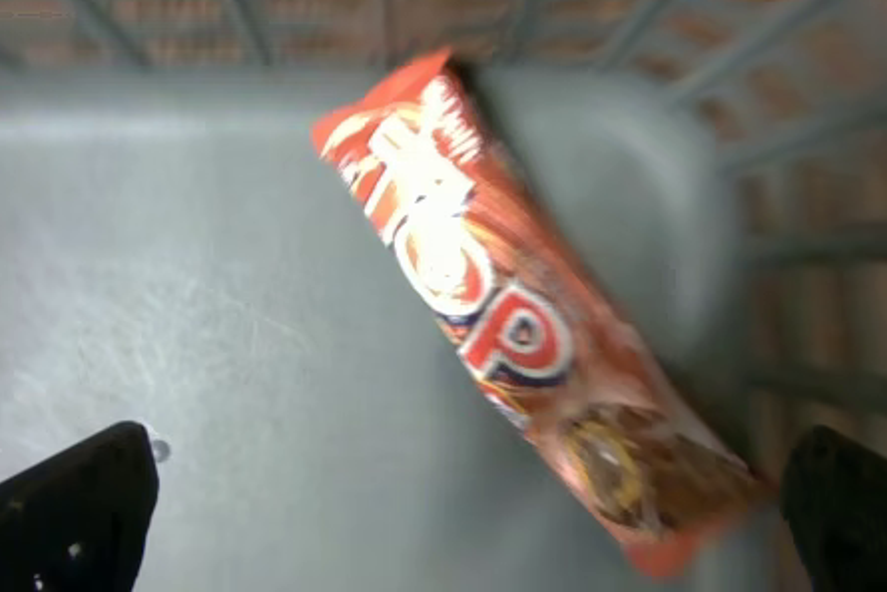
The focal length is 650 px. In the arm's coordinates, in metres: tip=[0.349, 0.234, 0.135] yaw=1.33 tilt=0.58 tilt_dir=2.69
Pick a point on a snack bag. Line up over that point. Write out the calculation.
Snack bag: pixel (551, 351)
Where the gripper would land: (414, 378)
Error right in the image ≈ 0.039 m
Error up in the image ≈ 0.010 m
Image right, in the arm's axes = (cos(yaw), sin(yaw)) = (cos(1.33), sin(1.33)) = (0.238, 0.971)
Image up, in the arm's axes = (-sin(yaw), cos(yaw)) = (-0.971, 0.238)
Move = error right × image right + error up × image up = 0.039 × (0.238, 0.971) + 0.010 × (-0.971, 0.238) = (0.000, 0.040) m
Target = tip + move = (0.349, 0.234) + (0.000, 0.040) = (0.349, 0.274) m
Length of the move = √(0.000² + 0.040²) = 0.040 m
Lined up before the move (within 0.02 m)? 0.040 ≥ 0.02, so no
